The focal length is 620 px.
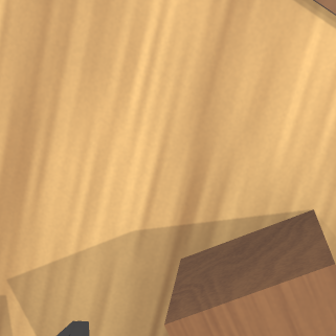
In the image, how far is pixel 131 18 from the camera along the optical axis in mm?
111

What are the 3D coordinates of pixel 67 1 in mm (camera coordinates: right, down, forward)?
(-18, -29, 111)

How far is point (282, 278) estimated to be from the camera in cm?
9.1

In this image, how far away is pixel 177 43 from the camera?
4.36 inches

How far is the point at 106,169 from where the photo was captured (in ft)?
0.385

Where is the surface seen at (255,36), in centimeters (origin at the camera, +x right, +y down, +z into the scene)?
(1.5, -2.3, 10.9)

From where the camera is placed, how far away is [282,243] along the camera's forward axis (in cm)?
10.5

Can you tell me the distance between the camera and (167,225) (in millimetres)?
119

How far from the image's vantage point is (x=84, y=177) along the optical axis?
0.118m

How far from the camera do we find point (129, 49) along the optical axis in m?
0.112

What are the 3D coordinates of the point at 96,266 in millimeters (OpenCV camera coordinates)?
(-14, 19, 122)

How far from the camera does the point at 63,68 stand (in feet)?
0.374
